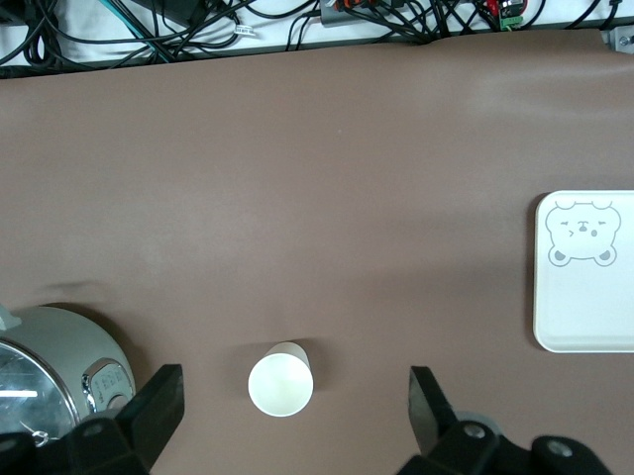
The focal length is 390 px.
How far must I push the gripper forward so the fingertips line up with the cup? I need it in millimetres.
279 mm
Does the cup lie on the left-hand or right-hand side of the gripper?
Left
